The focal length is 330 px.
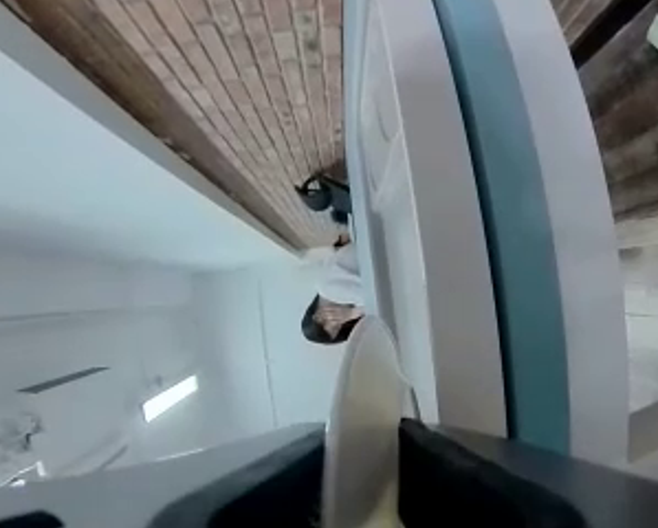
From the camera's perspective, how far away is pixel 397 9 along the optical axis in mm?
129

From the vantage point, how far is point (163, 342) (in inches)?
152.23

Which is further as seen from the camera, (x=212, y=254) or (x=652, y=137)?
(x=212, y=254)

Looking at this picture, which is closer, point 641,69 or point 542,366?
point 542,366

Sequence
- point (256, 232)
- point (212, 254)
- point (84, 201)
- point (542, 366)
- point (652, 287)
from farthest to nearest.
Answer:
point (212, 254), point (256, 232), point (84, 201), point (652, 287), point (542, 366)

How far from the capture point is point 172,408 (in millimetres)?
3645

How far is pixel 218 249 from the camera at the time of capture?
316.2cm

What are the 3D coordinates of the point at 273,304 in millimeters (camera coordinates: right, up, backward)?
(-786, -578, -4723)

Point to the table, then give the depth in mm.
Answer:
(522, 133), 118 mm

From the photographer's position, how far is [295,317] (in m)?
4.667

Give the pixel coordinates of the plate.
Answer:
[362, 438]

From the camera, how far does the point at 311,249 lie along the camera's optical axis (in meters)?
4.554

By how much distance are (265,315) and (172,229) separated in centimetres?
274.5

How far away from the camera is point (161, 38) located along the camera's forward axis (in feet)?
2.247

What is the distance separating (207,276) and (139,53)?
14.522 feet

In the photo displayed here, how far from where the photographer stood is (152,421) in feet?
10.444

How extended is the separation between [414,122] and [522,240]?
0.210ft

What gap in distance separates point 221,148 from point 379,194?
122.7cm

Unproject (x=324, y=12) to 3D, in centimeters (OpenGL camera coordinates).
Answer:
(-2.6, 57.9, -65.8)
